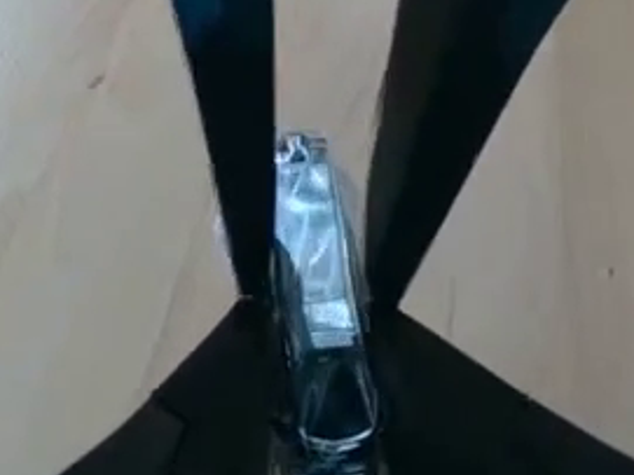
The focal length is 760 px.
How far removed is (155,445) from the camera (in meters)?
0.064

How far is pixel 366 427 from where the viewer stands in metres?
0.090

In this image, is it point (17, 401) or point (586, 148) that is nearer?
point (17, 401)

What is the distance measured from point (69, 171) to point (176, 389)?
149 mm

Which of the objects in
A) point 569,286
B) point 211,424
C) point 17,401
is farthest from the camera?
point 569,286

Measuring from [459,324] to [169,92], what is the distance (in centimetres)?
11.2

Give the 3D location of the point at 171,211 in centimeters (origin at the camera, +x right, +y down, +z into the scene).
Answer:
(-3.9, -0.7, 20.1)

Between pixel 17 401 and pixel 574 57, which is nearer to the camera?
pixel 17 401

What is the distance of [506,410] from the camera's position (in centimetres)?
7.5

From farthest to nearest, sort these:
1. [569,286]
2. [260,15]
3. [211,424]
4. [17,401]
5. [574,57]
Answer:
1. [574,57]
2. [569,286]
3. [17,401]
4. [260,15]
5. [211,424]

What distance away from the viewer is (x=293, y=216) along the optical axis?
0.109 meters

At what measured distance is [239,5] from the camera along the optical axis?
91 mm

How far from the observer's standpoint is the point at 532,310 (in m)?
0.187

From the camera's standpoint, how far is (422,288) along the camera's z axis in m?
0.189

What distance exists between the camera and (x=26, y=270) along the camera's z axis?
189mm

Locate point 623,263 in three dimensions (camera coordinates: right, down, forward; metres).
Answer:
(0.075, 0.006, 0.195)

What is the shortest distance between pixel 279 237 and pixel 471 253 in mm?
98

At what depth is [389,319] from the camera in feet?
0.329

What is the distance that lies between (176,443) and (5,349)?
0.127m

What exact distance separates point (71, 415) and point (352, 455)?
0.099m

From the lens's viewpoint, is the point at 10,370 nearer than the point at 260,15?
No

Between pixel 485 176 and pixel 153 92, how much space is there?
102 mm

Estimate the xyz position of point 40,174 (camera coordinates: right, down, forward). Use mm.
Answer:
(-78, -18, 208)
